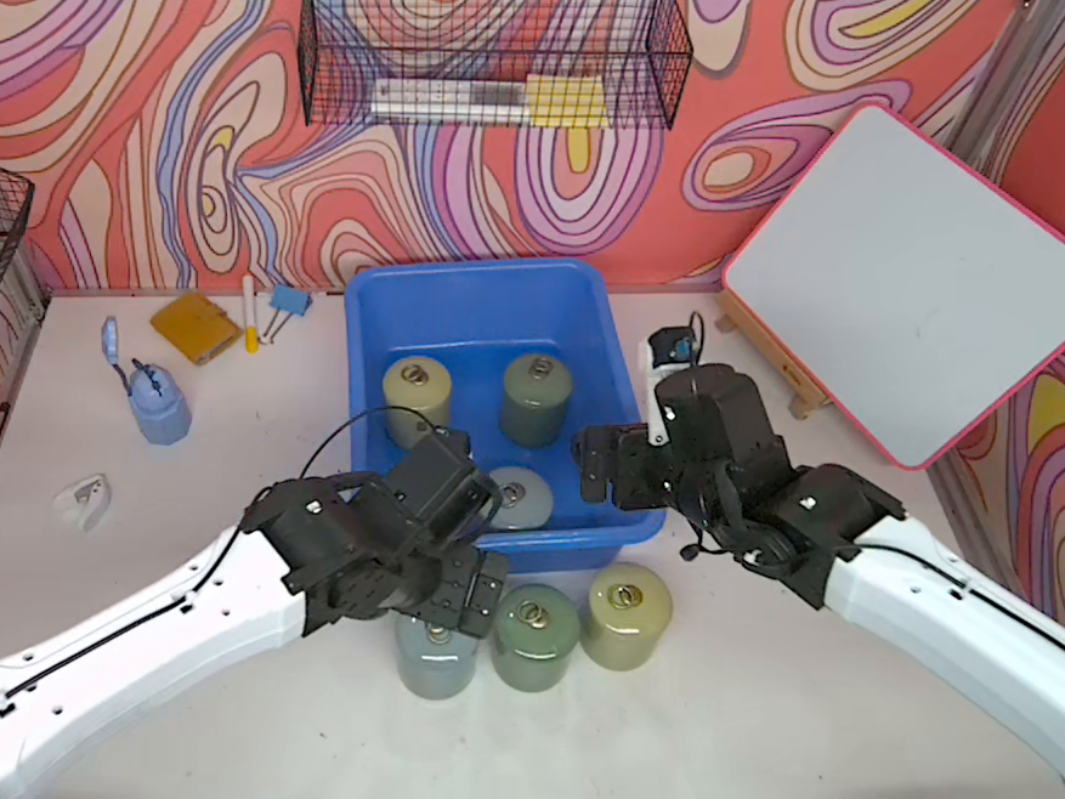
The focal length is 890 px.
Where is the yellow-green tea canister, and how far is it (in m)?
(629, 604), 0.836 m
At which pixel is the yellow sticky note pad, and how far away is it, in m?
(199, 330), 1.173 m
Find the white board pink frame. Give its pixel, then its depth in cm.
(915, 296), 114.3 cm
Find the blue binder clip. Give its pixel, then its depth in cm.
(287, 301), 120.7 cm
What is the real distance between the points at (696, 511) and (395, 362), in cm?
46.4
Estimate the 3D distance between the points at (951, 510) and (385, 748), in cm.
70.2
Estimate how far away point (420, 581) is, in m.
0.623
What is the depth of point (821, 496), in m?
0.563
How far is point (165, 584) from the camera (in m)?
0.488
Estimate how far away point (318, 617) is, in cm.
51.3
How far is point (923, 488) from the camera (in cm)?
103.2
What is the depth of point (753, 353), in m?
1.154
